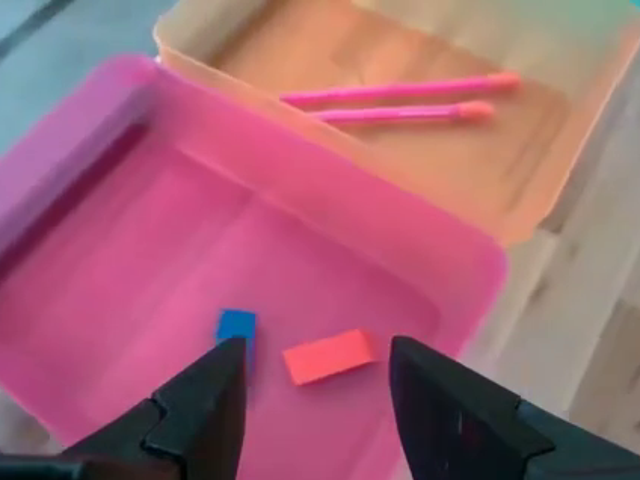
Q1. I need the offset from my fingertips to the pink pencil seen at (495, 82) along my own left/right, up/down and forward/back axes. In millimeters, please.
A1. right 145 / up 67 / forward 286

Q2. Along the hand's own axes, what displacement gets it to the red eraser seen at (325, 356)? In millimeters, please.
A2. right 13 / down 78 / forward 141

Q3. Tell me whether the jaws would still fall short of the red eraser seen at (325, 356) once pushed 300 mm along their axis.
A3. no

